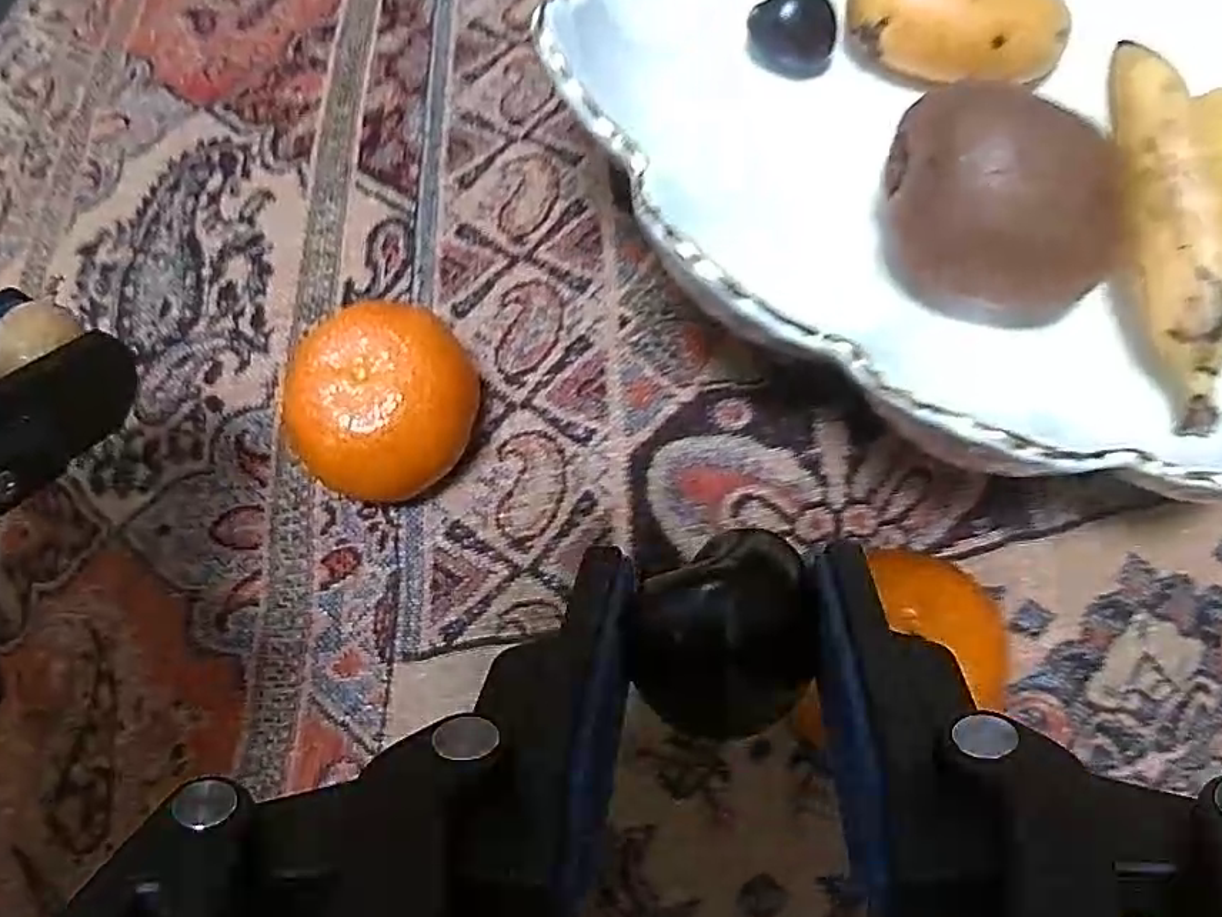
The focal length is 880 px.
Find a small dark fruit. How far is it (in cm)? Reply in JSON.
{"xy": [790, 29], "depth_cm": 24.5}
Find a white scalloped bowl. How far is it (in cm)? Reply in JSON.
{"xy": [707, 154], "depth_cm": 23.2}
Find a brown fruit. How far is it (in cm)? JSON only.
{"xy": [998, 203], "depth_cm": 19.1}
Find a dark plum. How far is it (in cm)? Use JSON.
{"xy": [720, 640], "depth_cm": 10.6}
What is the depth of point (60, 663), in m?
0.17
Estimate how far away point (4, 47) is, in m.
0.26
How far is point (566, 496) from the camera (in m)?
0.20
